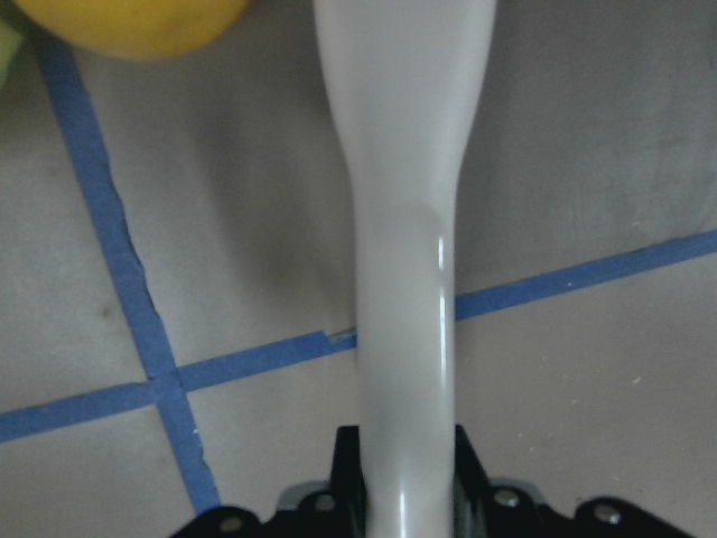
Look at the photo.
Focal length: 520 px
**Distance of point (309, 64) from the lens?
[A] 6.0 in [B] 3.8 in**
A

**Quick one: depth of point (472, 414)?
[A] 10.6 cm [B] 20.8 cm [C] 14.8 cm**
B

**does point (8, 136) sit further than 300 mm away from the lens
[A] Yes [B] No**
B

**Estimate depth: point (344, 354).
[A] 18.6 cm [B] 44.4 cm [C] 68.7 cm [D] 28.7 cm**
A

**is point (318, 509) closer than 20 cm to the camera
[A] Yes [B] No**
A

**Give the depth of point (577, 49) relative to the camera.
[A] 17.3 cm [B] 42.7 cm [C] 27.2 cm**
A

